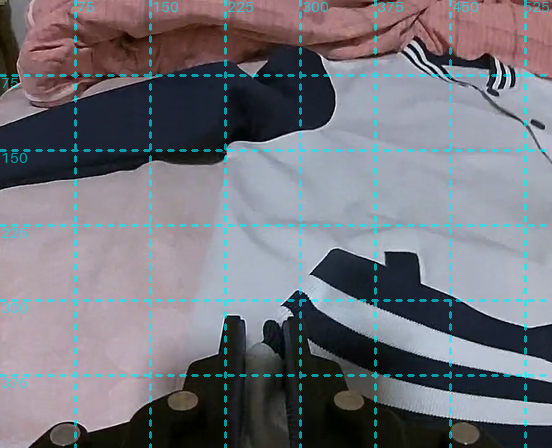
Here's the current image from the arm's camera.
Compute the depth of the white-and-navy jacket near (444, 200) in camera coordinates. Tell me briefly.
Around 9 inches.
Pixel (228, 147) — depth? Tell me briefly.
Looks like 11 inches.
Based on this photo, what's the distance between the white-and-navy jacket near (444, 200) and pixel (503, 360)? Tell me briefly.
Estimated: 5 inches.
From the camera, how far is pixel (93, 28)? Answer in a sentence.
It's about 17 inches away.
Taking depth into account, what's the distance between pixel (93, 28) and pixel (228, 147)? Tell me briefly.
About 13 inches.
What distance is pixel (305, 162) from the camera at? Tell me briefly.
Maybe 11 inches.
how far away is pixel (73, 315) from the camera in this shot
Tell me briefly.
Around 7 inches.
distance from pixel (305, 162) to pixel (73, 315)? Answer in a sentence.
That's roughly 7 inches.
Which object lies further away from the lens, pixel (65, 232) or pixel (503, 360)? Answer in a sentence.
Pixel (65, 232) sits farther back.
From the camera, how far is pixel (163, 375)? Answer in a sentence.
The depth is 6 inches.
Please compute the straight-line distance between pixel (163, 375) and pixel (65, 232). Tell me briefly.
approx 5 inches
